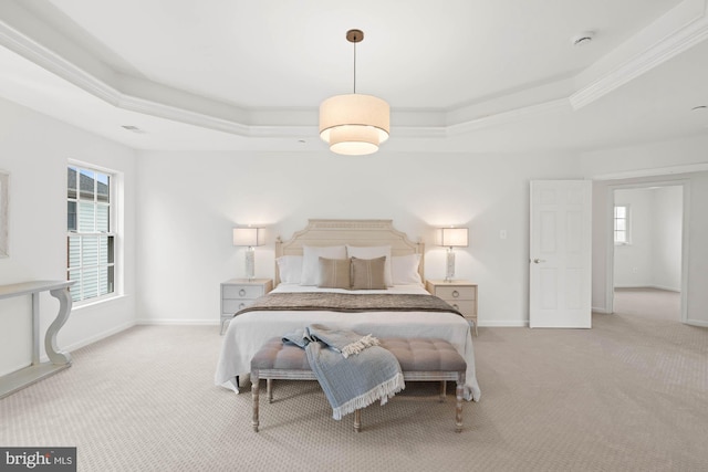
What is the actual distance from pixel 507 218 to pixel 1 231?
5.47 metres

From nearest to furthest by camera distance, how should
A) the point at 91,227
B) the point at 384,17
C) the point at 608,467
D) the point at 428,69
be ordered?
the point at 608,467
the point at 384,17
the point at 428,69
the point at 91,227

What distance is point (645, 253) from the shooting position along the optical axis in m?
7.57

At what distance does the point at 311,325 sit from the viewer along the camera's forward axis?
2.68 metres

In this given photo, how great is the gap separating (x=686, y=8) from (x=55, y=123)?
5.16 metres

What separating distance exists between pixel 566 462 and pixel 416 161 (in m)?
3.66

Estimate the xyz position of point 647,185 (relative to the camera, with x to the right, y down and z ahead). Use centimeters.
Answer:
(433, -75, 504)

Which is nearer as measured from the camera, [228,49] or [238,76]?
[228,49]

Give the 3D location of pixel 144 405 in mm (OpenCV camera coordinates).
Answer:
(-1562, 1261, 2547)

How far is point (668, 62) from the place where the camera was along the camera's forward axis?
227 cm

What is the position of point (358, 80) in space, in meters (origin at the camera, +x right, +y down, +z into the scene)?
(0.05, -1.43, 3.14)

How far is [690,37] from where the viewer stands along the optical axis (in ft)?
6.69

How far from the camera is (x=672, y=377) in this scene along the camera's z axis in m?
3.00

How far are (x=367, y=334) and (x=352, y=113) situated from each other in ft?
5.49

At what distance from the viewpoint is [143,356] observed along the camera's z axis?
351 centimetres

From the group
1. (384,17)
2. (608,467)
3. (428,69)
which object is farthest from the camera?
(428,69)

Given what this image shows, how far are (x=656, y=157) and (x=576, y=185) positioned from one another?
3.16ft

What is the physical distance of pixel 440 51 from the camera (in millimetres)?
2664

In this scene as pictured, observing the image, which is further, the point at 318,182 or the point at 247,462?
the point at 318,182

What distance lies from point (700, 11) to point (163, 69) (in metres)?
3.79

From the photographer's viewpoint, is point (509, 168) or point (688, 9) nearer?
point (688, 9)

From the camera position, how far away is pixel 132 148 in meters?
4.59

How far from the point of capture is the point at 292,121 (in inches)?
156
